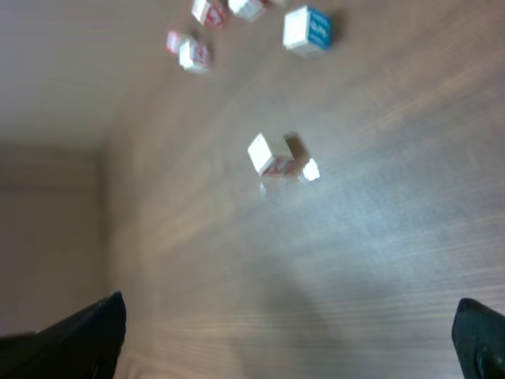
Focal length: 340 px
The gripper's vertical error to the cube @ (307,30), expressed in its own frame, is 7cm up.
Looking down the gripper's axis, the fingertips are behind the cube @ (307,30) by 26cm.
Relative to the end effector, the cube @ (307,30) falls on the right.
